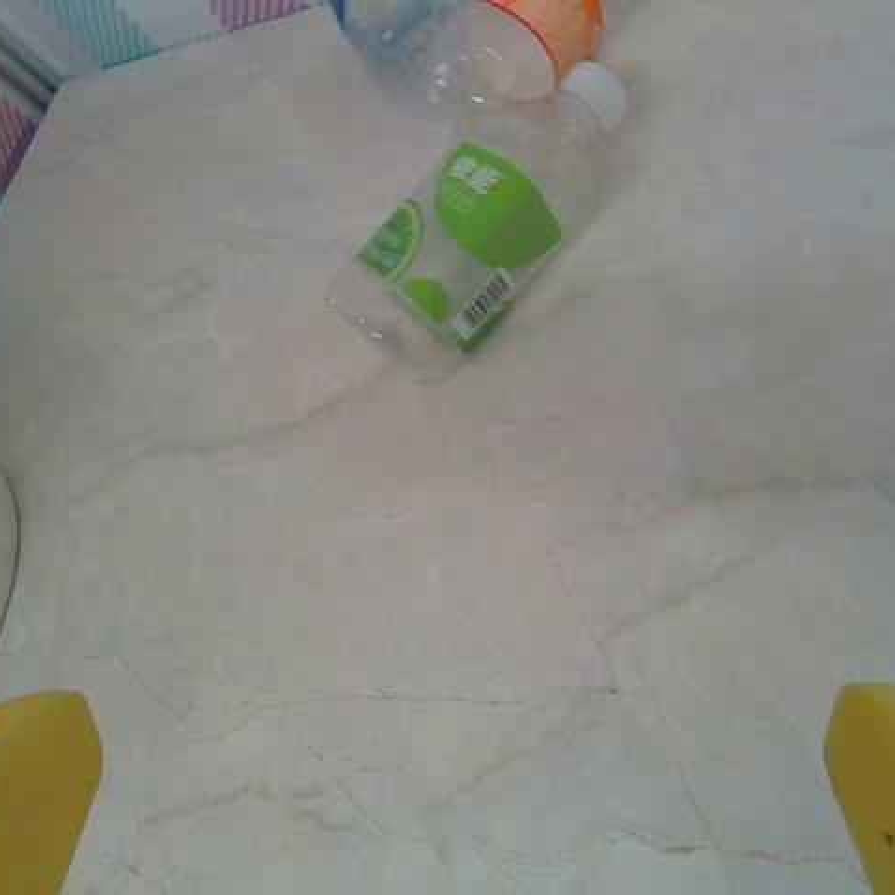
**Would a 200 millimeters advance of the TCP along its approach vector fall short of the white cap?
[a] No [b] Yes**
[b] Yes

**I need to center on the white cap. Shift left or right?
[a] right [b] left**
[a] right

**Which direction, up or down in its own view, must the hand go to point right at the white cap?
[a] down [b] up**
[b] up

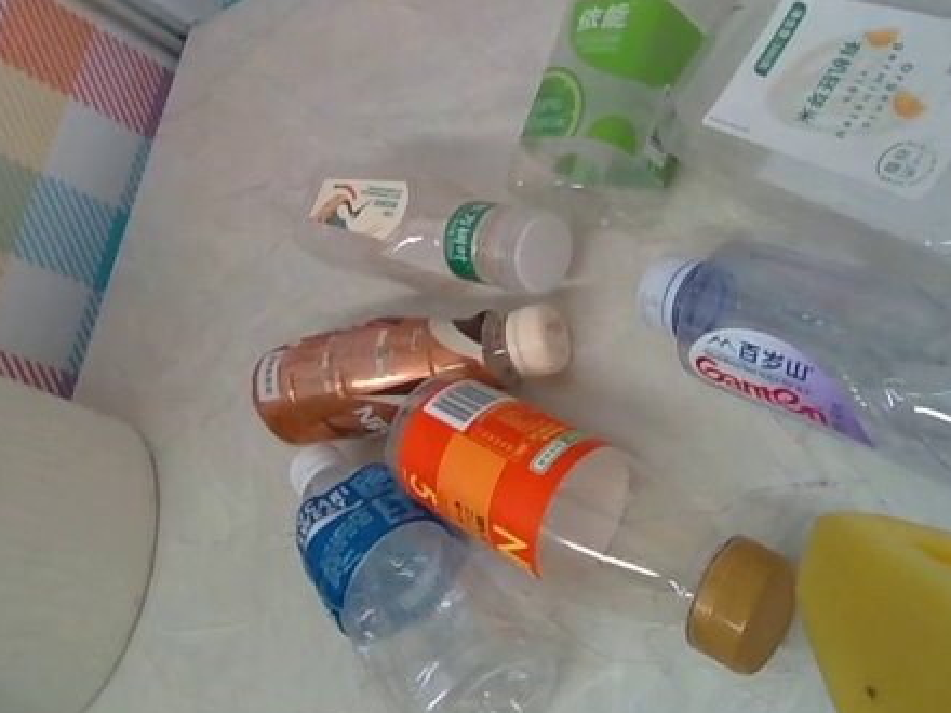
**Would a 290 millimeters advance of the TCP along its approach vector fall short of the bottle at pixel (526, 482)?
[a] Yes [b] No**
[b] No

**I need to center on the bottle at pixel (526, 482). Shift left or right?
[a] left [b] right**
[b] right

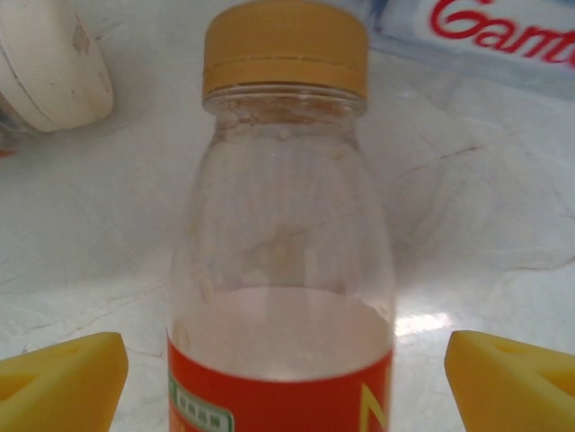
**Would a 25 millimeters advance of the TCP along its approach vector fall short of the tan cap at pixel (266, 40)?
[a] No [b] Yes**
[a] No

